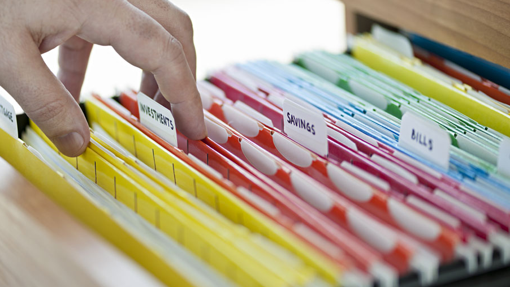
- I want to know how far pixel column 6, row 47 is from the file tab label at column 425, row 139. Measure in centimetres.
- About 33.9 centimetres.
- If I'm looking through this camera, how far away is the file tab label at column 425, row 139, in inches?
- About 30.4 inches.
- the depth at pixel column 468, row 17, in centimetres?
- About 93.3 centimetres.
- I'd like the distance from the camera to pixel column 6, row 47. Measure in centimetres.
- About 77.9 centimetres.
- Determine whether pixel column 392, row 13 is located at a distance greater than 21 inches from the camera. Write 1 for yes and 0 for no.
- 1
